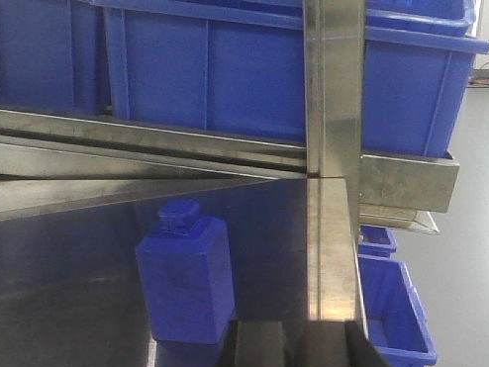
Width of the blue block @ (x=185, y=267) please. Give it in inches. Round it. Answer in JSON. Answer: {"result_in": 2}
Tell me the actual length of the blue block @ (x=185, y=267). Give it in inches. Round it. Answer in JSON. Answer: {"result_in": 4}
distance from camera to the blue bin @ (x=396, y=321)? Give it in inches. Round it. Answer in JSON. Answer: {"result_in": 46}
